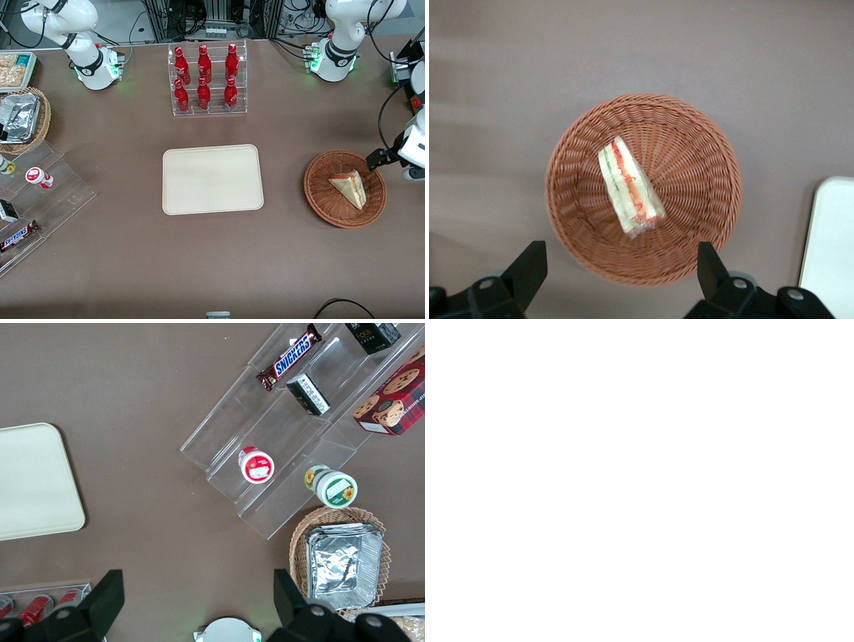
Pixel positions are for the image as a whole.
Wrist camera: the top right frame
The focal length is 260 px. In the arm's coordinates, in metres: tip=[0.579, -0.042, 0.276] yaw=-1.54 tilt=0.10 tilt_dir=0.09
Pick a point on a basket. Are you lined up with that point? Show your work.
Basket: pixel (694, 133)
Where the gripper would land: (634, 195)
Error right in the picture ~ 0.092 m
Error up in the picture ~ 0.080 m
Picture right, in the arm's axes = (cos(yaw), sin(yaw)) = (cos(-1.54), sin(-1.54)) = (0.031, -1.000)
Picture up, in the arm's axes = (-sin(yaw), cos(yaw)) = (1.000, 0.031)
Move = error right * picture right + error up * picture up = 0.092 * (0.031, -1.000) + 0.080 * (1.000, 0.031) = (0.083, -0.090) m
Goal = tip + move = (0.579, -0.042) + (0.083, -0.090) = (0.662, -0.132) m
Length of the move = sqrt(0.083**2 + (-0.090)**2) = 0.122 m
Lined up (within 0.02 m)? 0.122 >= 0.02, so no
